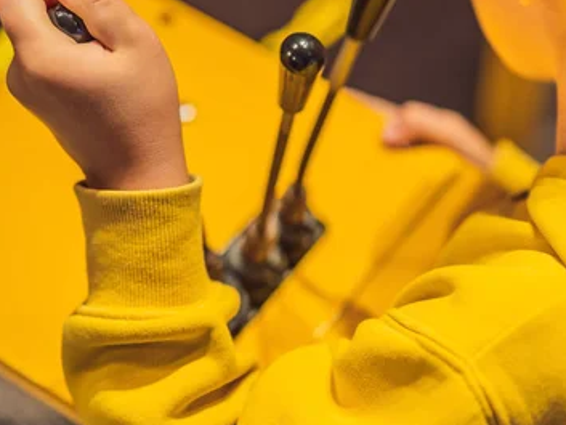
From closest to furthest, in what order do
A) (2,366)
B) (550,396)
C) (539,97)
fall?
(550,396) < (2,366) < (539,97)

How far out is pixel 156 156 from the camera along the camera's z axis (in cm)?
52

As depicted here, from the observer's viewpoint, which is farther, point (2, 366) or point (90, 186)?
point (2, 366)

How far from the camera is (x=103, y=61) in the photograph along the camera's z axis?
1.58 ft

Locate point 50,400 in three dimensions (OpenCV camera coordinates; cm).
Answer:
(-14, 11, 65)

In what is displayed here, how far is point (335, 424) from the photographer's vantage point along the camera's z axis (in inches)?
18.9

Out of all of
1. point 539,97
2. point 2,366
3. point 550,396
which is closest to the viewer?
point 550,396

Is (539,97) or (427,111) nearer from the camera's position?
(427,111)

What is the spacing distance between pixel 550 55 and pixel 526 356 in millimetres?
179

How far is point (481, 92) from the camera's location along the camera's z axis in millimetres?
1187

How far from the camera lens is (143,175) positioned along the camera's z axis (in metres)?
0.52

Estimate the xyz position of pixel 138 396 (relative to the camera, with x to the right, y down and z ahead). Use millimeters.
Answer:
(-70, 90, 522)

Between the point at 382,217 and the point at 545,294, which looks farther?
the point at 382,217

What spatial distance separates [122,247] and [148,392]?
7 cm

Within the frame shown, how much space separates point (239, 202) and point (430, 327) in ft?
0.92

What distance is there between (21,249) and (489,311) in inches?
13.5

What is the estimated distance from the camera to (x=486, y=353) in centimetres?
45

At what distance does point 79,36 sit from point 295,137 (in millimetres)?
275

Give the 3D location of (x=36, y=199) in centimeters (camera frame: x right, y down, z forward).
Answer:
(-16, -1, 69)

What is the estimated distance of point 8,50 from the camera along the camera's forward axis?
57 cm

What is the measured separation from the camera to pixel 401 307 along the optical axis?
495mm

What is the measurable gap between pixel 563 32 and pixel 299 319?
26 cm

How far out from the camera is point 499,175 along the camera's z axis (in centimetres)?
77
